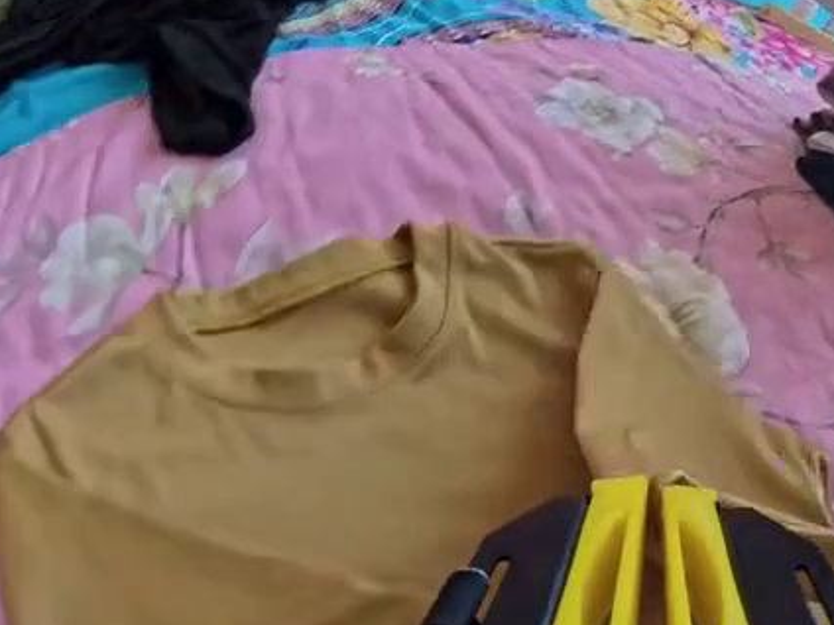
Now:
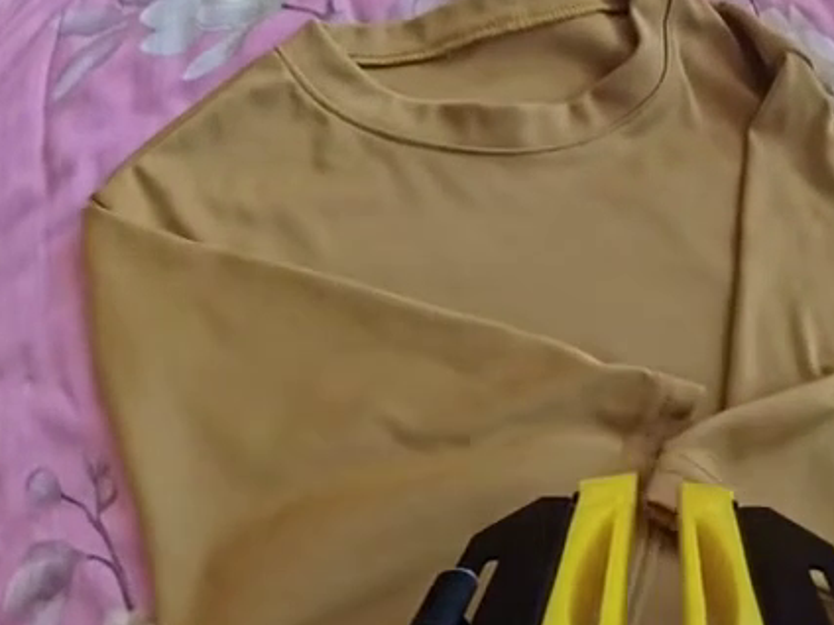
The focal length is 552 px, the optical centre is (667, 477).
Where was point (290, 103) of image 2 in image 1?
[141, 366]
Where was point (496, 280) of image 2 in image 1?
[292, 520]
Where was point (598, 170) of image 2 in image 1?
[382, 415]
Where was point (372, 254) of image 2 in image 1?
[199, 499]
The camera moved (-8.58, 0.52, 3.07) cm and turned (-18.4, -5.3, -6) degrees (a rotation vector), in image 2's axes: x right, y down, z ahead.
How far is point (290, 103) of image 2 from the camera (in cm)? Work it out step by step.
In image 1: (141, 366)
Lens distortion: too large to triangulate
Estimated depth ≈ 17.0 cm
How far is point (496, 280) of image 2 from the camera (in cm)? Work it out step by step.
In image 1: (292, 520)
Lens distortion: too large to triangulate
Estimated depth ≈ 20.2 cm
